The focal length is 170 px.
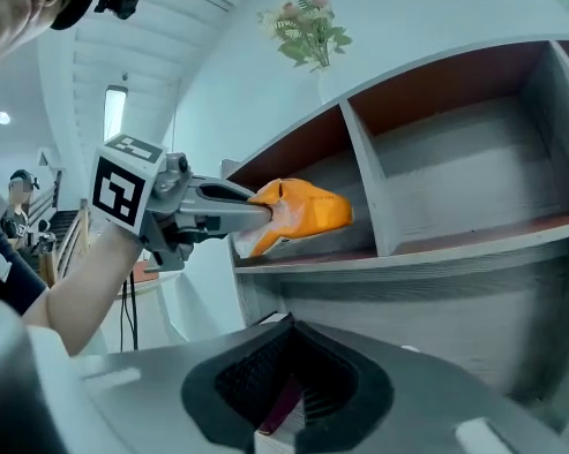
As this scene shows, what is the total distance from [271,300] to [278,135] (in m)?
0.378

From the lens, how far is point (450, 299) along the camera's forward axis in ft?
0.656

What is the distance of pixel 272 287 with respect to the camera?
44.1 cm

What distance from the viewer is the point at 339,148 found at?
1.046 feet

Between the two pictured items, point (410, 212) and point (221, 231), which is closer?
point (221, 231)

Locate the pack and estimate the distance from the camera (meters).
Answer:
[300,209], 0.187 meters

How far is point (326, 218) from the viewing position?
198mm

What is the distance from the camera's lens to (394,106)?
0.204 metres

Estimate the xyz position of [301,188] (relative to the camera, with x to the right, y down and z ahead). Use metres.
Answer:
(0.020, -0.044, 0.197)

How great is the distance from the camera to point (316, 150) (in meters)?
0.324

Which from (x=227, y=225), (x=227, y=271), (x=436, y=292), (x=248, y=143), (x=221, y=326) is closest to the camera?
(x=227, y=225)

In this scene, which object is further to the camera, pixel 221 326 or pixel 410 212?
pixel 221 326

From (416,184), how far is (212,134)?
830 millimetres

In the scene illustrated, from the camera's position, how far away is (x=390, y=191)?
0.274m

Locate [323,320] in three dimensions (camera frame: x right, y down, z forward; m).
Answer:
(0.090, 0.220, 0.367)

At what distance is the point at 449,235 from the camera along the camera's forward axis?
0.211 metres

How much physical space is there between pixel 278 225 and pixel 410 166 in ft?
0.817

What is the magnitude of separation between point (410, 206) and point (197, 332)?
1397 mm
